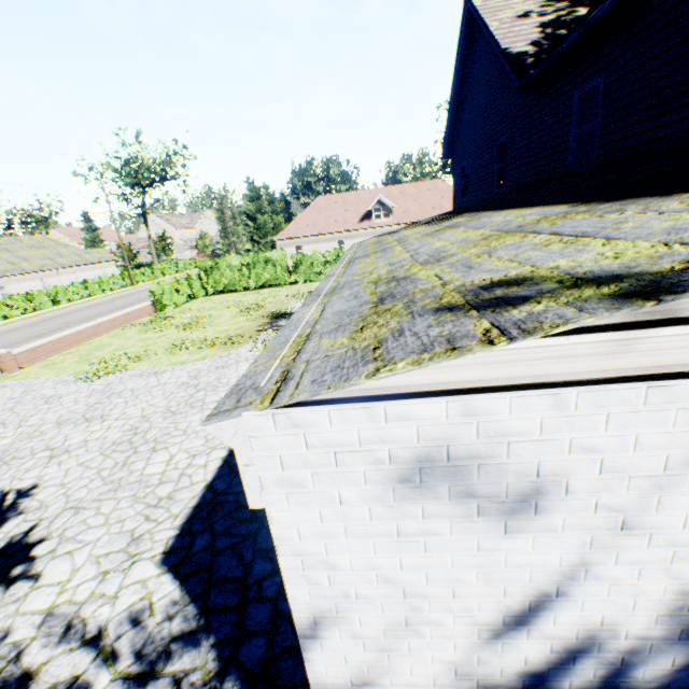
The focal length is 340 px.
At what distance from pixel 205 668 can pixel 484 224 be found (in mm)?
5538

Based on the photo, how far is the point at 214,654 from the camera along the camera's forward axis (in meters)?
3.60

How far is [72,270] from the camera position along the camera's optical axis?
46.2 meters

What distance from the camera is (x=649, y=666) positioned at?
1377mm

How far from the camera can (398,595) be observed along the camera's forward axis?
135cm

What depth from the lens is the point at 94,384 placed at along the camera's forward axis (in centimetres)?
1173

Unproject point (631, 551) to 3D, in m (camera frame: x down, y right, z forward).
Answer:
(0.72, 0.99, 1.19)

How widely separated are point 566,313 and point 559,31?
13301 mm

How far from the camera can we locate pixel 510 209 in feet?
14.9

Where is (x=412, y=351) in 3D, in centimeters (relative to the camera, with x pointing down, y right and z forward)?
(2, 23, 114)

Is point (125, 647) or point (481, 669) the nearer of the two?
point (481, 669)

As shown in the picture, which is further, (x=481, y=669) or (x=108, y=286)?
(x=108, y=286)

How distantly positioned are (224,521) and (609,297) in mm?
5758

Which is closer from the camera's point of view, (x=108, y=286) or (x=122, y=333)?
(x=122, y=333)

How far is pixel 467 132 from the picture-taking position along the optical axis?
49.7 feet

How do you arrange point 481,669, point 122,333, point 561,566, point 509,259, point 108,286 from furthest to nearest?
point 108,286, point 122,333, point 509,259, point 481,669, point 561,566

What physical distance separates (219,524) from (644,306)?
5831 mm

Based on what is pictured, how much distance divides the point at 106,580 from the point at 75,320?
87.2ft

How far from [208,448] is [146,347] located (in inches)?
412

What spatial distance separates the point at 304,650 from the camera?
150 centimetres

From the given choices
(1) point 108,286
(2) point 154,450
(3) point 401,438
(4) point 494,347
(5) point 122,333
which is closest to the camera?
(4) point 494,347

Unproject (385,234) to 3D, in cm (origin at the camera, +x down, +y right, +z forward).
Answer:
(-307, 115, 959)

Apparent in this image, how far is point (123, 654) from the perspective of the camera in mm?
3707
